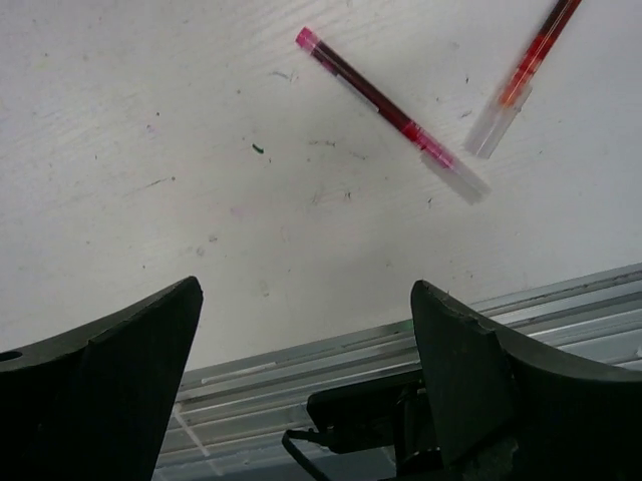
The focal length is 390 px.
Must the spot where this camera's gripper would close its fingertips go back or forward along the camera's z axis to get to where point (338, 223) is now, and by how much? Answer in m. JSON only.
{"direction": "forward", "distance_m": 0.111}

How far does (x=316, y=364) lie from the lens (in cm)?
32.1

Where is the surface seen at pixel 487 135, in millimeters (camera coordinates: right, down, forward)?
(96, -64, 226)

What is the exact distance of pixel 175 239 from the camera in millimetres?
278

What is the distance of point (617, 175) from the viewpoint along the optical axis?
0.229 m

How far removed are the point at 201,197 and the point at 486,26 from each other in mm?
194

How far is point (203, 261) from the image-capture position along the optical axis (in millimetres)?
284

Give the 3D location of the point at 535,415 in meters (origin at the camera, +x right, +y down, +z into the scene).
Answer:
(0.036, 0.029, 0.066)

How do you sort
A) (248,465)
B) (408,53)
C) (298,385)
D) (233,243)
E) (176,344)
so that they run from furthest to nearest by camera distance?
1. (248,465)
2. (298,385)
3. (233,243)
4. (408,53)
5. (176,344)

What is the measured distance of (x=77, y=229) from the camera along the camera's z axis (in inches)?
11.12

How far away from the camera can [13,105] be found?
0.245m

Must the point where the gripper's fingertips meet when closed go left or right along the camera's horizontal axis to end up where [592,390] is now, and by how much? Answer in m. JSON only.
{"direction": "right", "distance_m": 0.043}

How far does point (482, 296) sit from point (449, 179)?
9.0 centimetres

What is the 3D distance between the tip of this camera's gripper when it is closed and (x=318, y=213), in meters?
0.116

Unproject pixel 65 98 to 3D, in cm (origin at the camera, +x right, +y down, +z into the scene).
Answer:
(-15.8, -9.1, 24.0)

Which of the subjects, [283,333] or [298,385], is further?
[298,385]

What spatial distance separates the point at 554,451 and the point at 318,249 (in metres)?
0.213

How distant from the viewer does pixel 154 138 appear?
246 mm

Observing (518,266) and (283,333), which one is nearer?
(518,266)

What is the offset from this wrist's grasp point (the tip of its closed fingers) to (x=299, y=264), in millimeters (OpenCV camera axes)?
(-9, -4, 128)

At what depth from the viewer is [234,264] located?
0.928 feet

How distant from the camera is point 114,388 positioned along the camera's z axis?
3.56 inches

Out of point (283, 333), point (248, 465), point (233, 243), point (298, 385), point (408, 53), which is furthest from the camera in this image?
point (248, 465)

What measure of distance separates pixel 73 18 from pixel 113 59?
0.028 m

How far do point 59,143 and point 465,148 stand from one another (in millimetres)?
257

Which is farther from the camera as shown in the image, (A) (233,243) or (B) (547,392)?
(A) (233,243)

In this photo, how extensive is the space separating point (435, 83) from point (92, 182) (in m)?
0.228
